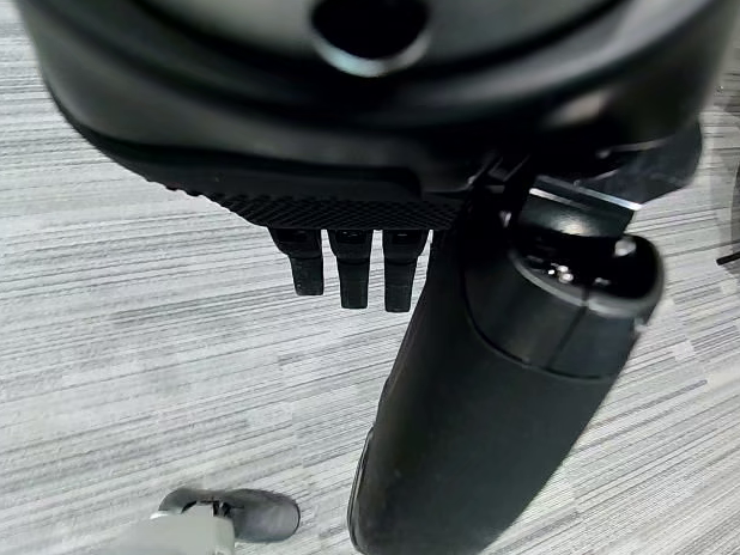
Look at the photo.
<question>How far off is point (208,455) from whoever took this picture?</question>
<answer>521 mm</answer>
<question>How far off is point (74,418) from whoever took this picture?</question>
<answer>498 mm</answer>
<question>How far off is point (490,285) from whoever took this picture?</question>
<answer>61 mm</answer>
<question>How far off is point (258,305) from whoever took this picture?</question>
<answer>574 mm</answer>
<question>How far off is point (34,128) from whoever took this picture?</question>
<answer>545 mm</answer>
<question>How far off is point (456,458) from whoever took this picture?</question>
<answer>76 mm</answer>
